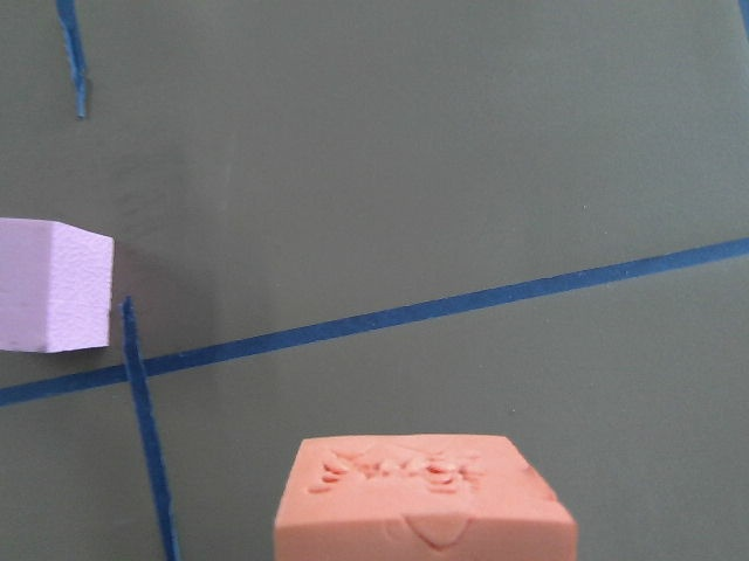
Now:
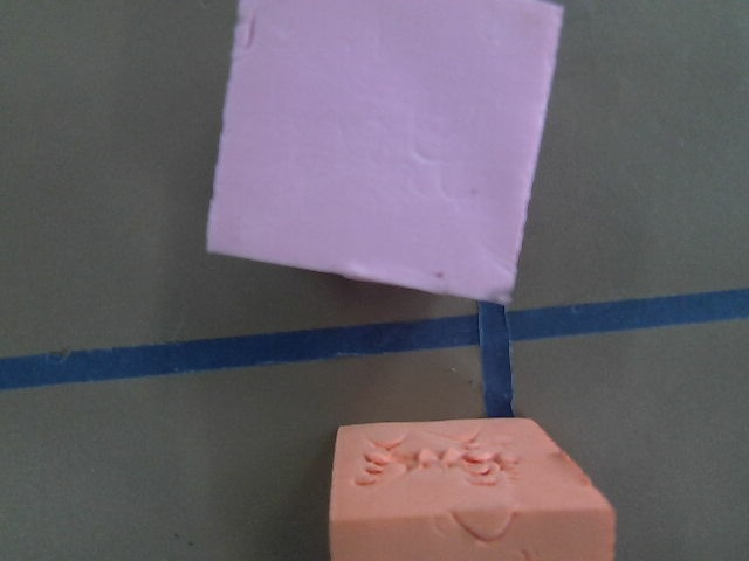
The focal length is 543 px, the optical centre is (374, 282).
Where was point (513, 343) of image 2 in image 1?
[147, 377]
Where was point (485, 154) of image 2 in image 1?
[26, 288]
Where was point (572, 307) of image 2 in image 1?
[177, 354]
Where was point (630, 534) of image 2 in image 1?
[230, 487]
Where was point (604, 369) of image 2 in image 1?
[200, 388]
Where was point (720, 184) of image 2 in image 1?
[254, 274]
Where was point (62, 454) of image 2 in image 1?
out of view
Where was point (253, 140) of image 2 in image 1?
out of view
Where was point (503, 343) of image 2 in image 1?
[141, 378]
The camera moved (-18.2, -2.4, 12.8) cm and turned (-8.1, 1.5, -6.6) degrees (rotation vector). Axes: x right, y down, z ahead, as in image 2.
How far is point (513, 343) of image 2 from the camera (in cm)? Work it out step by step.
Match in image 1: (147, 377)
Lens distortion: small
Without the rotation = (147, 377) rotated by (8.1, -1.5, 6.6) degrees = (128, 273)
Shift in x = 128 - 513 = -385 px
Pixels from centre = 128 - 374 = -246 px
Depth = (focal length * move right - pixels from centre * move ahead) / shift = (543 * (-18.2) - (-246) * 12.8) / (-385) = (-9882.6 - (-3148.8)) / (-385) = -6733.8 / (-385) = 17.5 cm
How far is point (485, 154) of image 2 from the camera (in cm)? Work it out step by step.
Match in image 1: (26, 288)
Lens distortion: small
Without the rotation = (26, 288) rotated by (8.1, -1.5, 6.6) degrees = (7, 168)
Shift in x = 7 - 485 = -478 px
Pixels from centre = 7 - 374 = -367 px
Depth = (focal length * move right - pixels from centre * move ahead) / shift = (543 * (-18.2) - (-367) * 12.8) / (-478) = (-9882.6 - (-4697.6)) / (-478) = -5185 / (-478) = 10.8 cm
